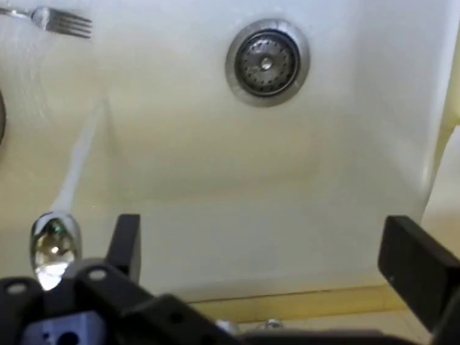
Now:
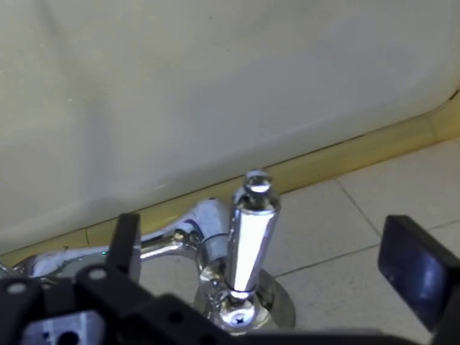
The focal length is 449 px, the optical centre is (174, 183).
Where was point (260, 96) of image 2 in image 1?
[258, 237]
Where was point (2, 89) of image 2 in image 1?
[57, 178]
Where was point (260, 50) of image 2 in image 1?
[264, 200]
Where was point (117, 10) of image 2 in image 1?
[165, 145]
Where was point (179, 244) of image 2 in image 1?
out of view
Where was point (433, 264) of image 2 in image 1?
on the gripper
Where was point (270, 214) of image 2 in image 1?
out of view
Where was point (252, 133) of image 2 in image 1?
[248, 266]
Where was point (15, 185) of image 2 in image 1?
hidden
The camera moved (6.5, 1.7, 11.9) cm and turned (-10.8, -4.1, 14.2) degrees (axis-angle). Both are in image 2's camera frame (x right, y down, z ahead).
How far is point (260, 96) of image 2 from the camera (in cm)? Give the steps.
Same point in image 1: (258, 237)
Lens distortion: small
With the camera's turn undone = (258, 237) rotated by (10.8, 4.1, -14.2) degrees = (292, 126)
Disparity in x = 292 − 260 = 32 px
Pixels from centre = 292 − 174 = 118 px
Depth = (focal length × move right − pixels from centre × move ahead) / disparity = (449 × 6.5 − 118 × 11.9) / 32 = (2918.5 − 1404.2) / 32 = 1514.3 / 32 = 47.3 cm
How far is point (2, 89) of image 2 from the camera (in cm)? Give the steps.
Same point in image 1: (57, 178)
Lens distortion: small
With the camera's turn undone = (57, 178) rotated by (10.8, 4.1, -14.2) degrees = (81, 119)
Disparity in x = 81 − 2 = 79 px
Pixels from centre = 81 − 174 = -93 px
Depth = (focal length × move right − pixels from centre × move ahead) / disparity = (449 × 6.5 − (-93) × 11.9) / 79 = (2918.5 − (-1106.7)) / 79 = 4025.2 / 79 = 51.0 cm
